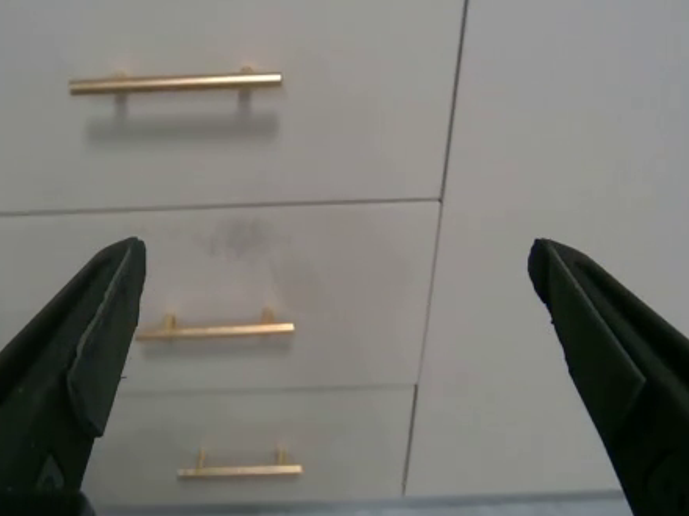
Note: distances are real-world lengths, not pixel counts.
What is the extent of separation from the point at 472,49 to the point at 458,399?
1.318 ft

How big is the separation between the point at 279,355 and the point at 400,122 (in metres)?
0.274

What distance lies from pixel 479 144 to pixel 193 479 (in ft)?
1.803

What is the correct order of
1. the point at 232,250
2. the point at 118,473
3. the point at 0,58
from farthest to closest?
1. the point at 118,473
2. the point at 232,250
3. the point at 0,58

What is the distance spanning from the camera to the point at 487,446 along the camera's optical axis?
68.9 centimetres

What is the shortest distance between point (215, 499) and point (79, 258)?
0.440 m

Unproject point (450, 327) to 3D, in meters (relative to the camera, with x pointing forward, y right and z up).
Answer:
(0.550, 0.110, -0.074)

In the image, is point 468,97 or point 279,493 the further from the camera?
point 279,493

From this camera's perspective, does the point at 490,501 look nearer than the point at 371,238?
No

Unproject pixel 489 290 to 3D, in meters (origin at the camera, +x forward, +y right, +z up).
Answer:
(0.527, 0.144, -0.033)

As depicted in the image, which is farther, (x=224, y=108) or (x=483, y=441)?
(x=483, y=441)

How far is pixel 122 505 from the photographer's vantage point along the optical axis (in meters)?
0.699

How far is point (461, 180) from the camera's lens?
0.453 m

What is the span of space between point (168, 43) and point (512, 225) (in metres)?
0.331

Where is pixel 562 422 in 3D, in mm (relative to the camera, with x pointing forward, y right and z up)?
(673, 277, -211)

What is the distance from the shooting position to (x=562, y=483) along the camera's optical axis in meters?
0.773

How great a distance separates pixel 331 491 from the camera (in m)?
0.719

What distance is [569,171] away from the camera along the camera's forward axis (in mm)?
461

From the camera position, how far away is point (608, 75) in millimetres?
415

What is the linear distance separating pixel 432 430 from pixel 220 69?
19.63 inches

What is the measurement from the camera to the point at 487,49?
0.392 meters

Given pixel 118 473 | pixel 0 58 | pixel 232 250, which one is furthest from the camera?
pixel 118 473

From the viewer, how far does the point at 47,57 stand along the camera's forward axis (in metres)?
0.349
